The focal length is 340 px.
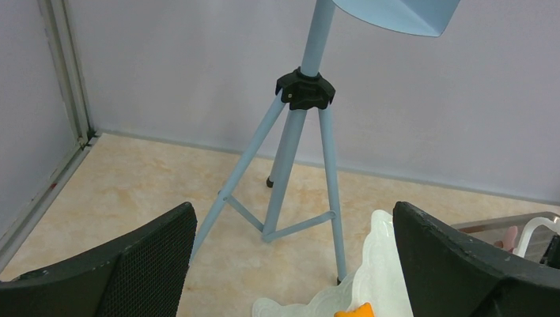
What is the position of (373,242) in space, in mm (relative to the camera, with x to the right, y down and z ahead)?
(72, 65, 259)

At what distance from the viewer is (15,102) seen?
50.9cm

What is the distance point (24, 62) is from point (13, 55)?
0.93 inches

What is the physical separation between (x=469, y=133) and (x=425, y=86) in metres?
0.160

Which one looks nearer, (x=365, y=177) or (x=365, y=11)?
(x=365, y=11)

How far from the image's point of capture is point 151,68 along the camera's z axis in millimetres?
630

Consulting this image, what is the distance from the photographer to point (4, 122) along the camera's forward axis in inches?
19.43

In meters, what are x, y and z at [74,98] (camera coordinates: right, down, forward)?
(-0.378, -0.111, 0.645)

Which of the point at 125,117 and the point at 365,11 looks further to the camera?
the point at 125,117

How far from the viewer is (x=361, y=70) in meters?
0.625

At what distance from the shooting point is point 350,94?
25.79 inches

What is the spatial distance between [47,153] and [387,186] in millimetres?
648

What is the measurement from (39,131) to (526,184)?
100.9 cm

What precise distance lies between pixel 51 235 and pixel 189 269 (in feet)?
0.681

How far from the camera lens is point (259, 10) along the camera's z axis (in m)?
0.561

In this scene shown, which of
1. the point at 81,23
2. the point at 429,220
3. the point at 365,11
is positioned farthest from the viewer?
the point at 81,23

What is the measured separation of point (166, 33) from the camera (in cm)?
58.9

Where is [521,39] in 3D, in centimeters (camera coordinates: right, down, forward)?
(42.2, -20.7, 57.7)

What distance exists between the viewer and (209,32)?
0.587m

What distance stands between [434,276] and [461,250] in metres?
0.018

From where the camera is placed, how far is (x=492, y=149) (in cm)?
72.2

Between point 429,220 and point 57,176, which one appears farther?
point 57,176

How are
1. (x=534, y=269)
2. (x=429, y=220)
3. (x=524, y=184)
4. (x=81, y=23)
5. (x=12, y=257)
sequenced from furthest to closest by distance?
(x=524, y=184), (x=81, y=23), (x=12, y=257), (x=429, y=220), (x=534, y=269)
